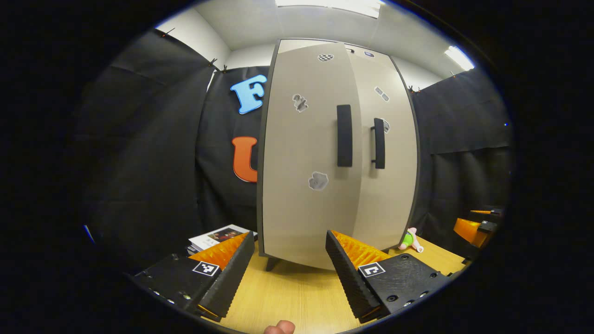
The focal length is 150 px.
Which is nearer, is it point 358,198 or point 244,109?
point 358,198

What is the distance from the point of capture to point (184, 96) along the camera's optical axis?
1.999 ft

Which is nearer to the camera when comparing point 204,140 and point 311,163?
point 311,163

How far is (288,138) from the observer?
33.7cm

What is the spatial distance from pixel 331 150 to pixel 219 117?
0.86m

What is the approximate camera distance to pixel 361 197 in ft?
0.90

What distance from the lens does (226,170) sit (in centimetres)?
82.2

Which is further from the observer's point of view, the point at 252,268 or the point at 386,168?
the point at 252,268

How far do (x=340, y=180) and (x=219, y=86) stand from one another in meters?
1.14

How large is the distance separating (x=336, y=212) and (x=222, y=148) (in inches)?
31.27

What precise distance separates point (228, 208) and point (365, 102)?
91.6 cm

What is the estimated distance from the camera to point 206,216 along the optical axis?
836 millimetres

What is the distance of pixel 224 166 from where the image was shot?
0.82 m

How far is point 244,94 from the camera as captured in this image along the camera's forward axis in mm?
874

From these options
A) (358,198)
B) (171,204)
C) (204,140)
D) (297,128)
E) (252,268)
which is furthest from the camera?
(204,140)

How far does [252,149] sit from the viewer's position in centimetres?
82.6

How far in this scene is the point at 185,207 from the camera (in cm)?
68.9

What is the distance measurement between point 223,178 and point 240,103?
1.913 ft

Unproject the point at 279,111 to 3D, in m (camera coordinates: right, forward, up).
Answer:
(-0.041, 0.351, 0.168)

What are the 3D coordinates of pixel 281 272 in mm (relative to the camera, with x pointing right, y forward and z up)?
(-54, 445, -455)

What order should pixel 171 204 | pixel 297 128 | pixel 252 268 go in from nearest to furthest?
pixel 297 128 < pixel 252 268 < pixel 171 204

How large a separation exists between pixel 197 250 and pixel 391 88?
3.127 ft

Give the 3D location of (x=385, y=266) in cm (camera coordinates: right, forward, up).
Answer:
(5.9, 6.3, -7.3)
